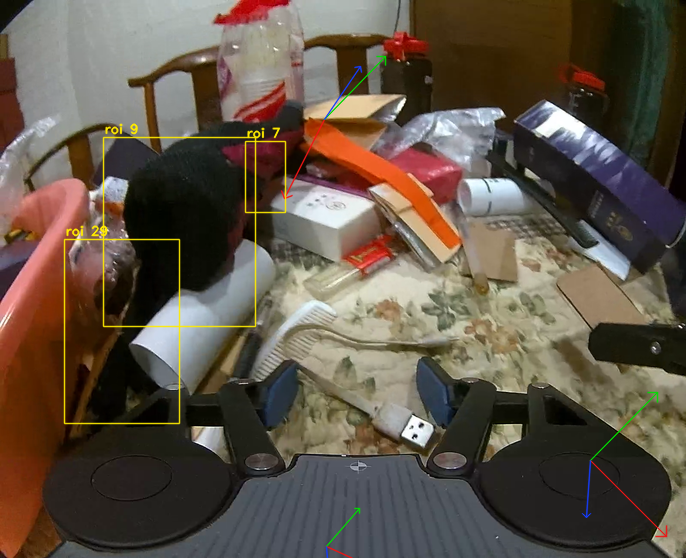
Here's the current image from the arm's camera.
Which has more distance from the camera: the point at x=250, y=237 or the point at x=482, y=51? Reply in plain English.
The point at x=482, y=51 lies farther out.
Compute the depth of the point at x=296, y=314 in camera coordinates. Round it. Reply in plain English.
Approximately 20cm.
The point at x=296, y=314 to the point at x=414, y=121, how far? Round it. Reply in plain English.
Approximately 24cm.
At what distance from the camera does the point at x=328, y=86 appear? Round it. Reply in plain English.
Maybe 107cm.
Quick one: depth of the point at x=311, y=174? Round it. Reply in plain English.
I'd say 28cm.
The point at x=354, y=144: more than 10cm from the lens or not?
yes
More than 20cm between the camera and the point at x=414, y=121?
yes
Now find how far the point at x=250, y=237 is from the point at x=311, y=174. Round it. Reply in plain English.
It comes to 8cm.
